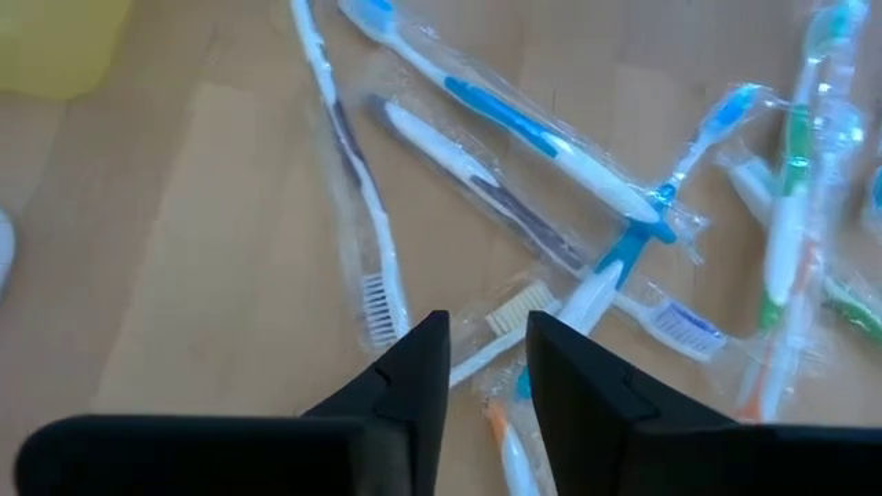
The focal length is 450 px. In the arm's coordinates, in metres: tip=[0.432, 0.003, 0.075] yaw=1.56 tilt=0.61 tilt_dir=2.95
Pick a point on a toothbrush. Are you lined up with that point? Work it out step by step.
Toothbrush: pixel (383, 303)
Spot straight below the gripper: (448, 345)
Gap right in the image ≈ -0.026 m
Gap up in the image ≈ 0.017 m
Image right, in the arm's axes = (cos(yaw), sin(yaw)) = (cos(1.56), sin(1.56)) = (0.011, 1.000)
Image up, in the arm's axes = (-sin(yaw), cos(yaw)) = (-1.000, 0.011)
Move = gap right * image right + gap up * image up = -0.026 * (0.011, 1.000) + 0.017 * (-1.000, 0.011) = (-0.017, -0.026) m
New position = tip + move = (0.432, 0.003) + (-0.017, -0.026) = (0.415, -0.023) m
Length of the move = sqrt((-0.017)^2 + (-0.026)^2) = 0.031 m
Lined up (within 0.02 m)? 0.031 >= 0.02, so no
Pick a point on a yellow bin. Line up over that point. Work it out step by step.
Yellow bin: pixel (59, 33)
Spot straight below the gripper: (448, 345)
Gap right in the image ≈ -0.167 m
Gap up in the image ≈ 0.130 m
Image right, in the arm's axes = (cos(yaw), sin(yaw)) = (cos(1.56), sin(1.56)) = (0.011, 1.000)
Image up, in the arm's axes = (-sin(yaw), cos(yaw)) = (-1.000, 0.011)
Move = gap right * image right + gap up * image up = -0.167 * (0.011, 1.000) + 0.130 * (-1.000, 0.011) = (-0.132, -0.166) m
New position = tip + move = (0.432, 0.003) + (-0.132, -0.166) = (0.300, -0.163) m
Length of the move = sqrt((-0.132)^2 + (-0.166)^2) = 0.212 m
Lined up before the move (within 0.02 m)? 0.212 >= 0.02, so no
